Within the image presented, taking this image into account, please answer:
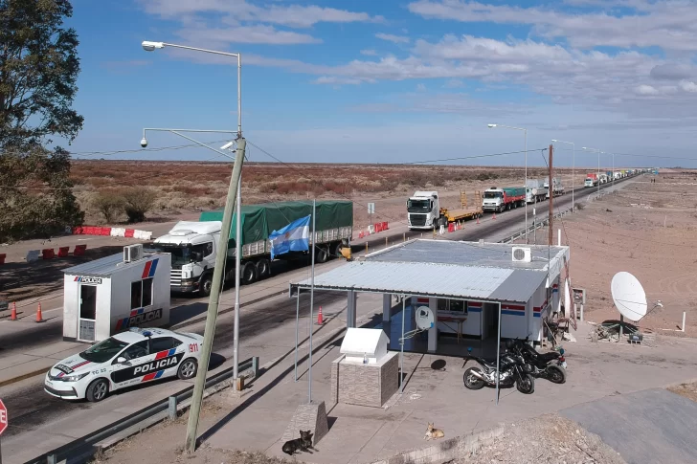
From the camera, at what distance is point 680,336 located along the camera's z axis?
2284 centimetres

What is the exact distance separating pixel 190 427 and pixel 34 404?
492cm

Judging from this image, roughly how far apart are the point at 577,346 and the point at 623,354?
4.44ft

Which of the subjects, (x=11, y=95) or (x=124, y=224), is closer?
(x=11, y=95)

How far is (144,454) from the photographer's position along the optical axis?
1258 cm

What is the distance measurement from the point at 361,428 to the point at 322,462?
1849 mm

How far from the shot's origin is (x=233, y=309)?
86.0ft

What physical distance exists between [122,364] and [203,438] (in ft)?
12.2

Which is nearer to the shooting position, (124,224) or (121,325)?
(121,325)

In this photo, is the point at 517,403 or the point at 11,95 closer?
the point at 517,403

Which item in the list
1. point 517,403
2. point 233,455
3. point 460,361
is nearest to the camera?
point 233,455

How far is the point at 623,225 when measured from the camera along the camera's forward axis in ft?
203

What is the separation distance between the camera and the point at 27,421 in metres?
14.2

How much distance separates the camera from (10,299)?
28.1 meters

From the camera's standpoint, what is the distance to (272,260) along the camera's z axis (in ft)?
111

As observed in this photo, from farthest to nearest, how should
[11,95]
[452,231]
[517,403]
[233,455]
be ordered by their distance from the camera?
[452,231]
[11,95]
[517,403]
[233,455]

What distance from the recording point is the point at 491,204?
66375 millimetres

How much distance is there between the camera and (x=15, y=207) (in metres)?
28.4

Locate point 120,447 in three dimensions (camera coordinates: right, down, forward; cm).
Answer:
(-431, 407, 1286)

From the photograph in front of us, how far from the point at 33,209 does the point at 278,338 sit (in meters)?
13.5

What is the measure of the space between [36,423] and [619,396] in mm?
12973

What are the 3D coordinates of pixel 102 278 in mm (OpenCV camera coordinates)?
(-7295, 1394, 20234)

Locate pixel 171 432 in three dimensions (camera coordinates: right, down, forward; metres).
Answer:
(-3.55, 4.04, 13.70)
